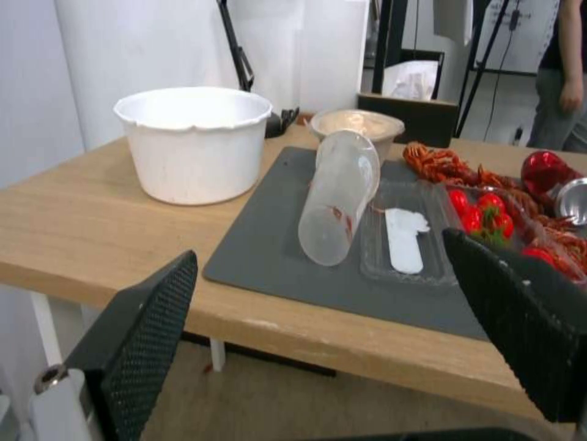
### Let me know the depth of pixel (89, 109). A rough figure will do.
Approximately 101 centimeters.

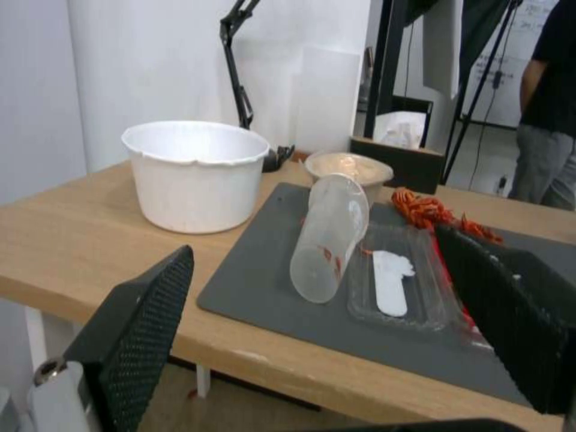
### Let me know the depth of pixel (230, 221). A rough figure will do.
Approximately 45 centimeters.

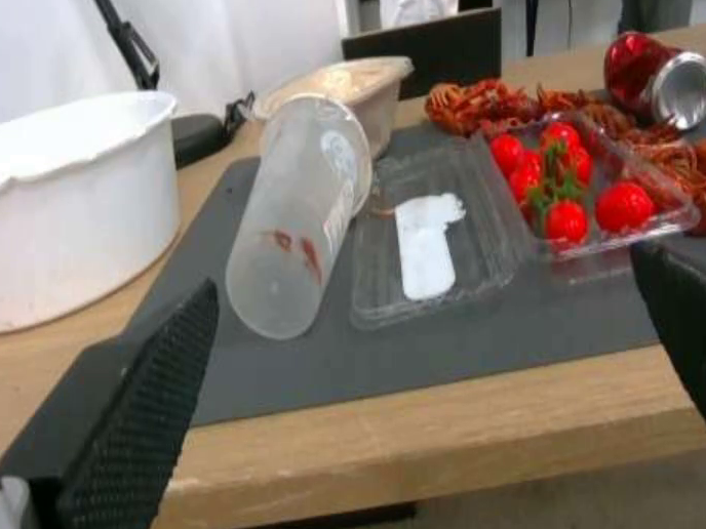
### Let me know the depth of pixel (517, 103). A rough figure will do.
Approximately 51 centimeters.

